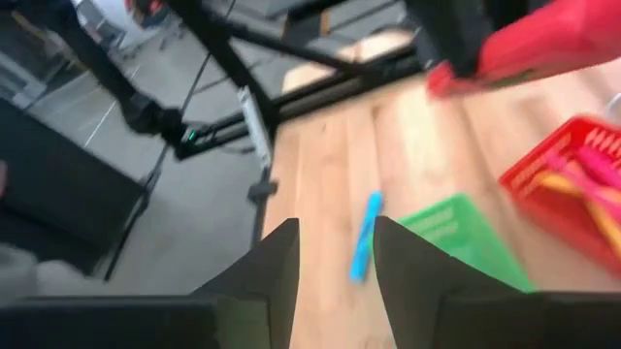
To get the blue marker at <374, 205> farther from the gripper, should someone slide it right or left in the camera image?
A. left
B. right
B
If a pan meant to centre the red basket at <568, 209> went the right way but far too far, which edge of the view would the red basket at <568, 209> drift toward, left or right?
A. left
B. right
A
